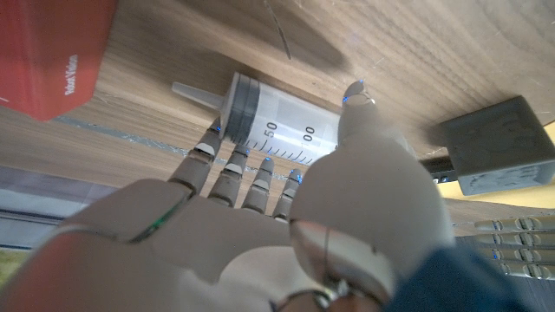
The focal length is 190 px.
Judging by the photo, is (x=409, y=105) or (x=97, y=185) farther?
(x=97, y=185)

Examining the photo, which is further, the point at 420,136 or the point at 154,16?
the point at 420,136

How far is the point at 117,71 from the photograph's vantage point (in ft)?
0.51

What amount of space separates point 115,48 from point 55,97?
54mm

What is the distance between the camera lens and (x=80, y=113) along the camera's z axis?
8.04 inches

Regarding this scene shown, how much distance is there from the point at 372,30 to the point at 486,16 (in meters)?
0.06

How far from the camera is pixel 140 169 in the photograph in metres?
0.32

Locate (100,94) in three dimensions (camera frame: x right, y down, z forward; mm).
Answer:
(-166, -58, 179)

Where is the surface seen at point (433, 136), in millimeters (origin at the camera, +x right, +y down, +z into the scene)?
(160, -26, 204)

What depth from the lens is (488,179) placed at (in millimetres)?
161

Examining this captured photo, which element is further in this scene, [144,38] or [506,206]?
[506,206]

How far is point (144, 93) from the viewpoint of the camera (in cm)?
17.4

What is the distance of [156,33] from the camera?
127mm

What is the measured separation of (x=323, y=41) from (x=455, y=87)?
0.11m

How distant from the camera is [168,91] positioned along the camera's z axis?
0.17 meters

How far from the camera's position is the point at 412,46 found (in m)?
0.12

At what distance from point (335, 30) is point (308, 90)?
4.7cm
